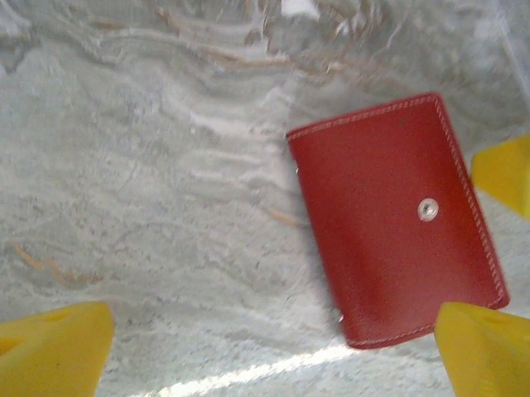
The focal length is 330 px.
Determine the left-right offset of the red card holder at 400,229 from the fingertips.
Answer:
Right 5.9 centimeters.
